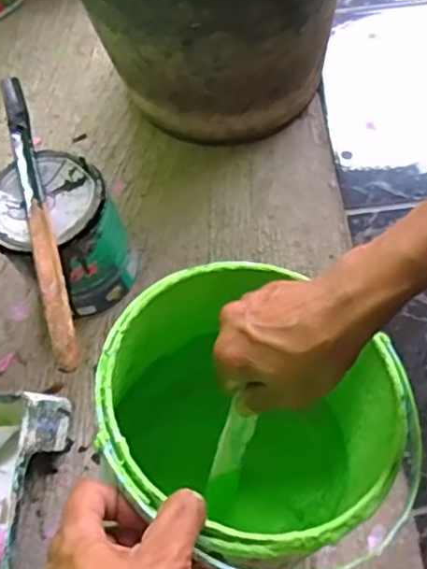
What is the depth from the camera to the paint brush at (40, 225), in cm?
51.5
